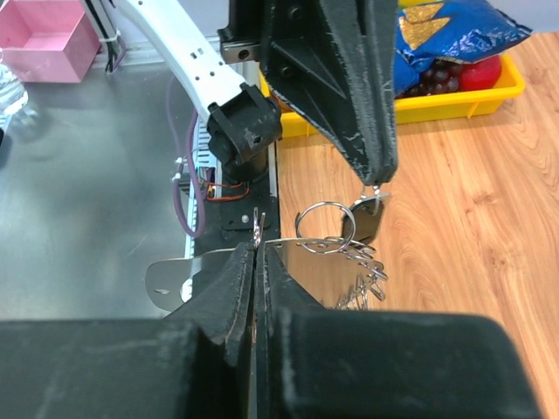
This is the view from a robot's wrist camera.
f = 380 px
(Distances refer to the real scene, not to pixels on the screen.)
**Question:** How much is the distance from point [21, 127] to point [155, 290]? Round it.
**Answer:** A straight line from point [21, 127] to point [155, 290] would be 41 cm long.

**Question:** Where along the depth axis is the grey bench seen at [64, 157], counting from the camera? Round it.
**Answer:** The camera sees the grey bench seen at [64, 157] at a depth of 59 cm.

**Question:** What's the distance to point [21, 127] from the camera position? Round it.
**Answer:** Measured from the camera, point [21, 127] is 62 cm away.

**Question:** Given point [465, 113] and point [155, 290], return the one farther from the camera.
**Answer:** Of point [465, 113] and point [155, 290], the more distant from the viewpoint is point [465, 113].

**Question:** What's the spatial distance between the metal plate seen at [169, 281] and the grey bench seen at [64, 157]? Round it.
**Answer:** A string stretched from the metal plate seen at [169, 281] to the grey bench seen at [64, 157] would measure 29 cm.

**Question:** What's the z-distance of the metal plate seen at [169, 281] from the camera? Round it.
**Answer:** The metal plate seen at [169, 281] sits 49 cm from the camera.

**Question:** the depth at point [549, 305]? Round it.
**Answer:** Point [549, 305] is at a depth of 47 cm.

